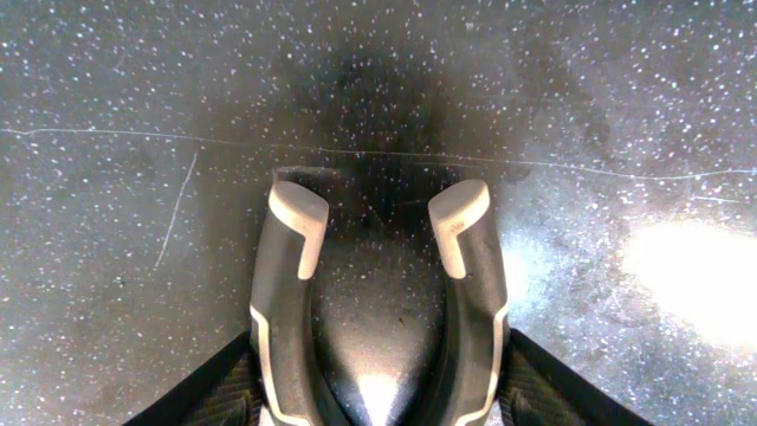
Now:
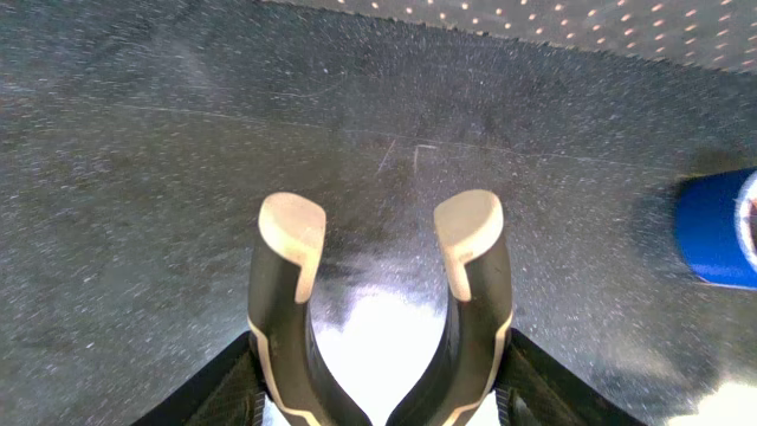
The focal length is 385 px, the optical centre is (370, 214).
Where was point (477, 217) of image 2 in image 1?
moved
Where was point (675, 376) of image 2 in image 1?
out of view
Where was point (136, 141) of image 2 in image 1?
out of view
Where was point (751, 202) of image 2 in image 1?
out of view
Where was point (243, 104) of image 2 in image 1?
out of view
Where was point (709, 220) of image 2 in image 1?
out of view
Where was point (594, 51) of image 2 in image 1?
out of view
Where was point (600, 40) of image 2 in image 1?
out of view
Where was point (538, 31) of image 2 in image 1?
out of view
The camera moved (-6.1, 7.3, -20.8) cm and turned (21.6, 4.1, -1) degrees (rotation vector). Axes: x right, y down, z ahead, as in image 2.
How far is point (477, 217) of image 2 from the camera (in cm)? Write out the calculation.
Same point in image 1: it moved, so can't triangulate
Estimated depth ≈ 7.7 cm
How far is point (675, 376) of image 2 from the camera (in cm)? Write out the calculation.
Same point in image 1: out of view, so can't triangulate
Estimated depth ≈ 29.7 cm
